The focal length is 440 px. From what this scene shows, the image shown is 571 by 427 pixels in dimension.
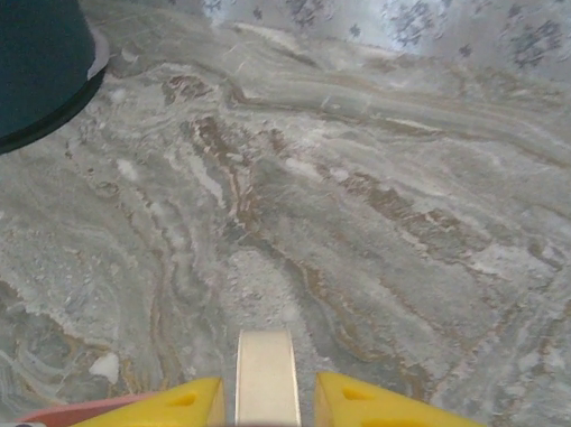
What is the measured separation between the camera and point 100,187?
0.375 m

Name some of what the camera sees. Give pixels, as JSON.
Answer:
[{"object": "cream handle", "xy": [268, 364]}]

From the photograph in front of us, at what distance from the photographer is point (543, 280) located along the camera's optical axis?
314 millimetres

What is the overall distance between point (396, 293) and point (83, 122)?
33.7cm

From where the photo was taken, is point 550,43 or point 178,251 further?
point 550,43

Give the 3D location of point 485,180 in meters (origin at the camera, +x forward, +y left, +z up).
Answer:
(0.372, -0.165, 0.027)

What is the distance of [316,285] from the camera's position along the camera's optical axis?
0.315 metres

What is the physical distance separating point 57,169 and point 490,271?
37.1 centimetres

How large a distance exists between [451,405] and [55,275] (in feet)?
0.953

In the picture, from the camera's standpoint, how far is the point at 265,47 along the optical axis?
0.498m

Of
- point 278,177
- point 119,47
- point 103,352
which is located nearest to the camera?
point 103,352

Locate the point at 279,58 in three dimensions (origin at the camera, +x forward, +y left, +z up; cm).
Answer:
(48.4, 0.7, 16.9)

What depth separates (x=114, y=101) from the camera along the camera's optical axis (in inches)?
17.59

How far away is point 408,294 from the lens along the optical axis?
0.310m

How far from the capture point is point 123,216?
356 mm

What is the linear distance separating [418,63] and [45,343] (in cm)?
43.4

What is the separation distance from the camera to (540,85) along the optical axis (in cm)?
44.5

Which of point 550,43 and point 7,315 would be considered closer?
point 7,315
